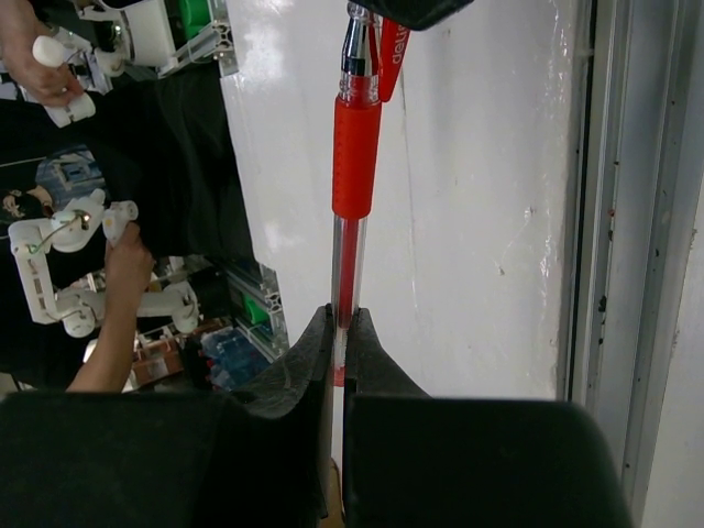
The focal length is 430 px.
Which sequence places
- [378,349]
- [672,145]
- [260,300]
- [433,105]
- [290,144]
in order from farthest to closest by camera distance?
[260,300] → [290,144] → [433,105] → [672,145] → [378,349]

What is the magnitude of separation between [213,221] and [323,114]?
499mm

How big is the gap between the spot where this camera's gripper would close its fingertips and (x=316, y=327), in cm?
2.9

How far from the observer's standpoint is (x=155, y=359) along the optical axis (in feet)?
14.714

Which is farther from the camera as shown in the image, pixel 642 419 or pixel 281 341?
pixel 281 341

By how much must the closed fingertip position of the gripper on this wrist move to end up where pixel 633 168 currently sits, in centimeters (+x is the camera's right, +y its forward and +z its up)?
(15.6, 8.7, 7.0)

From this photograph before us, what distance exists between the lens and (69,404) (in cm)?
3.4

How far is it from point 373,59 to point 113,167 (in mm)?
910

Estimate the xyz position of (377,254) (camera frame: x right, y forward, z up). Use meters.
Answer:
(0.017, 0.453, 0.007)

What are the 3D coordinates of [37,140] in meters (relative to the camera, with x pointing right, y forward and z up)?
(-0.597, 0.787, 0.223)

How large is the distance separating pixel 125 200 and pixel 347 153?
0.909 m

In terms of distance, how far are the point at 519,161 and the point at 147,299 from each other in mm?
851

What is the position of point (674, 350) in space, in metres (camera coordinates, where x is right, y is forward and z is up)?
(0.176, 0.240, -0.050)

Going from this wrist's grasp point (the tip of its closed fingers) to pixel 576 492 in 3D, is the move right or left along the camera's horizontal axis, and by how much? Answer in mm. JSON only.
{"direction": "right", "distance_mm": 21}

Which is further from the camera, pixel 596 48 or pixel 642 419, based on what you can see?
pixel 642 419

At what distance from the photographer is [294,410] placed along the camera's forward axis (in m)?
0.063

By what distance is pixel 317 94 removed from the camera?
1.521ft

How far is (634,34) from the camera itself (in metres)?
0.217

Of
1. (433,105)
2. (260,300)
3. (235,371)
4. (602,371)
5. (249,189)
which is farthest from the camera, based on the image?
(235,371)

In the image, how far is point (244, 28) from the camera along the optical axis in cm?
56.0

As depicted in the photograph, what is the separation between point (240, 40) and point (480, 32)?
41.3cm

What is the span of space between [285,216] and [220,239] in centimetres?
32.9

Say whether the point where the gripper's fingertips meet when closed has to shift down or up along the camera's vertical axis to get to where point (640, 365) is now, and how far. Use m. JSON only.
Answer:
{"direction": "down", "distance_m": 0.045}

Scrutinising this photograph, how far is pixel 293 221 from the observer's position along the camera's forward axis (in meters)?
0.605

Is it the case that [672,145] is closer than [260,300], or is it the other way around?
[672,145]

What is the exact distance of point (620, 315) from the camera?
26.9cm

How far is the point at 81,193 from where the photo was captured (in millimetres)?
837
